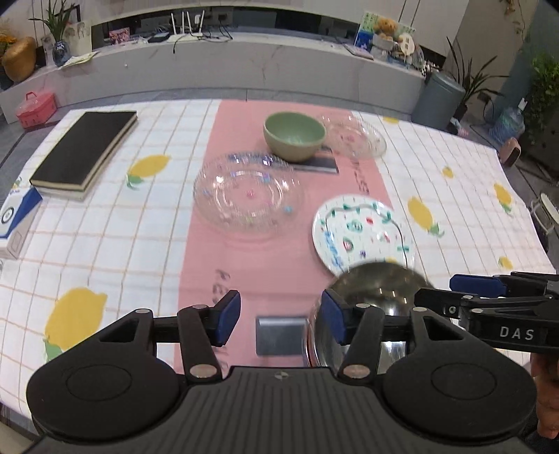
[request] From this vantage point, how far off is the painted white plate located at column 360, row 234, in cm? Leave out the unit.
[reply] 34.3
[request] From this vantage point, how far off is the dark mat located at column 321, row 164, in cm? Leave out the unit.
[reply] 42.0
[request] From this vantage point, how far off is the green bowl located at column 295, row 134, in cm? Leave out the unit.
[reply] 42.3
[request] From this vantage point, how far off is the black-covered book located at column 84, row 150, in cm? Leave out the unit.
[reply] 34.2
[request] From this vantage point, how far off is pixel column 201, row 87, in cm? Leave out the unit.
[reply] 132.3
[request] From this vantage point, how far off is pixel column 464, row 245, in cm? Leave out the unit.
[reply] 37.4
